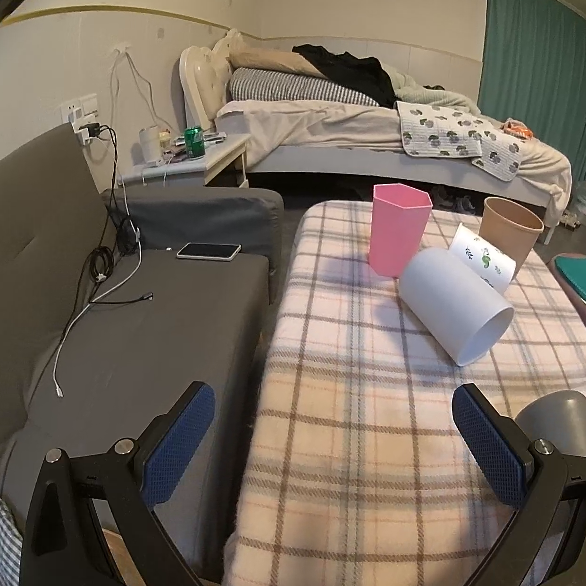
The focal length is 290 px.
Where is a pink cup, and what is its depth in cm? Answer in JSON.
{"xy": [402, 208], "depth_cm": 26.7}
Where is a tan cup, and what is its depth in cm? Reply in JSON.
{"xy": [509, 225], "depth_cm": 29.0}
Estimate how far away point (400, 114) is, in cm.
111.8
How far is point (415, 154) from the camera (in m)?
1.187
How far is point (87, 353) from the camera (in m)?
0.435
